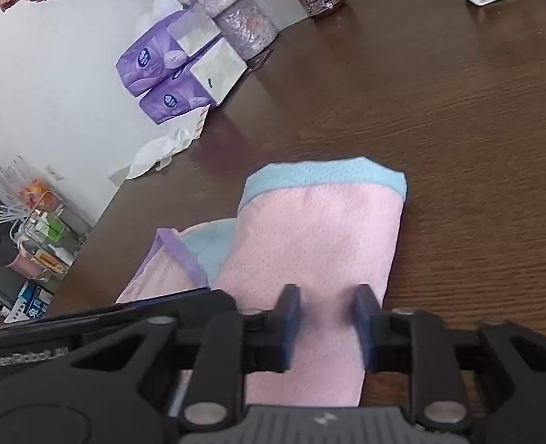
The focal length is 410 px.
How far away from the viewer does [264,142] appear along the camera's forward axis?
0.386 metres

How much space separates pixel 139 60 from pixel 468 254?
1.710ft

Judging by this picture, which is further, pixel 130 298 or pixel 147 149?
pixel 147 149

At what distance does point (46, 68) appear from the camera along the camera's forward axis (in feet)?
3.412

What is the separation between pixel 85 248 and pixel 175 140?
19.9cm

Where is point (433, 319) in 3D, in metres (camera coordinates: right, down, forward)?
(0.037, 0.023, 0.088)

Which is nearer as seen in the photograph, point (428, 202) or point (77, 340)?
point (77, 340)

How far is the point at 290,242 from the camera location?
0.196 metres

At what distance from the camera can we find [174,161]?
0.517m

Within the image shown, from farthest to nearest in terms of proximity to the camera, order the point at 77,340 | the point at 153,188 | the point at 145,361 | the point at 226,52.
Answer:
1. the point at 226,52
2. the point at 153,188
3. the point at 77,340
4. the point at 145,361

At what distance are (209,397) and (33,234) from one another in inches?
73.59

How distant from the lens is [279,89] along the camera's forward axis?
45.9 cm

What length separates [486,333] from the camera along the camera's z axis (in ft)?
0.253

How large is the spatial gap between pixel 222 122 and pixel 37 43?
878 mm

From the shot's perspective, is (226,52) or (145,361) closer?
(145,361)

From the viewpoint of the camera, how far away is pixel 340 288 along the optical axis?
0.164 m

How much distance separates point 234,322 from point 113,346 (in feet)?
0.093

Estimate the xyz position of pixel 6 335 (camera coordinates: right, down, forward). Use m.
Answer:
(-0.105, 0.045, 0.131)

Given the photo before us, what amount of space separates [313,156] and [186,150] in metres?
0.253

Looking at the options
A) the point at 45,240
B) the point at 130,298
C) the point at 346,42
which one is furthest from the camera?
the point at 45,240

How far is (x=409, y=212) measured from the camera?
216 millimetres

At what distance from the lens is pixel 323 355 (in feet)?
0.480

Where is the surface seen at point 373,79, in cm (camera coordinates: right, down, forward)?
(8.7, -12.5, 33.8)
